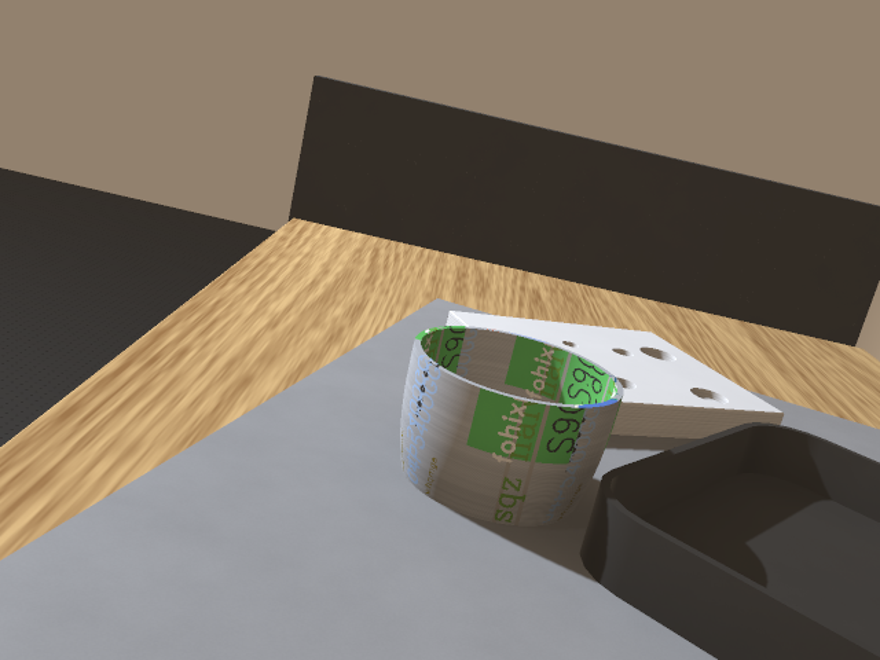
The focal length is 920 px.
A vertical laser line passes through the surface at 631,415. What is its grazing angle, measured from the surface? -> 0°
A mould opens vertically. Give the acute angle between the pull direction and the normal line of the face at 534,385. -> 87°
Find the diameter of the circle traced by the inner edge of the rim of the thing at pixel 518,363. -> 83 millimetres
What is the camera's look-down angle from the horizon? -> 16°
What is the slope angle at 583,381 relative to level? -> 89°
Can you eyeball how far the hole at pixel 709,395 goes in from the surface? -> 4 millimetres
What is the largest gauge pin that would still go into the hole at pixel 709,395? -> 22 millimetres
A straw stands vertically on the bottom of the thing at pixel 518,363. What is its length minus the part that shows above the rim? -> 50 millimetres
